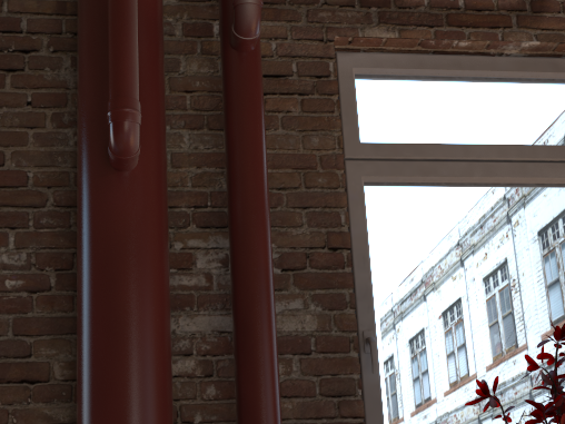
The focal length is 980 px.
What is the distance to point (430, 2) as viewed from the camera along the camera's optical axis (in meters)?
3.45

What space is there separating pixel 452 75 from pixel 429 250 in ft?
2.15

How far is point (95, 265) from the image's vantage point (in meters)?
2.61

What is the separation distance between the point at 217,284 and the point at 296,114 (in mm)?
639

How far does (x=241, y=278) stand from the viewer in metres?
2.72

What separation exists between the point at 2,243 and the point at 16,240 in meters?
0.04

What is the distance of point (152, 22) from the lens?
115 inches

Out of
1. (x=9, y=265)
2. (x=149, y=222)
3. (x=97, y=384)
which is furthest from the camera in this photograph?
(x=9, y=265)

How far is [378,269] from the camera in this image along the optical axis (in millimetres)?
3161

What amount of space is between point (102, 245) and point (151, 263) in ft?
0.46

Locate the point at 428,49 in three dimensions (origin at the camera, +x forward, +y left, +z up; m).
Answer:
(3.48, -0.50, 0.56)

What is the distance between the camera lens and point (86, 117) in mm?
2795

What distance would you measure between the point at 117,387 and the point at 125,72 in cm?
83

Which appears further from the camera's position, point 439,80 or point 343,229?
point 439,80

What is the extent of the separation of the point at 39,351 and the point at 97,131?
0.65 metres

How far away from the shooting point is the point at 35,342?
9.17 ft

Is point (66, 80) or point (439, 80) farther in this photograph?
point (439, 80)

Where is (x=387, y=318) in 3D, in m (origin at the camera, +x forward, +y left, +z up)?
(3.10, -0.33, -0.34)

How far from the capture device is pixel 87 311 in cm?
259

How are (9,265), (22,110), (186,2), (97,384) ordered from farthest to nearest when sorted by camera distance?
(186,2) > (22,110) > (9,265) > (97,384)

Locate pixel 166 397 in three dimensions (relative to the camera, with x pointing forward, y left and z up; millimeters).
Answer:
(2543, 304, -488)

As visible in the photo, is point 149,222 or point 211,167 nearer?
point 149,222

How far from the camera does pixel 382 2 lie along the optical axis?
3.42 metres
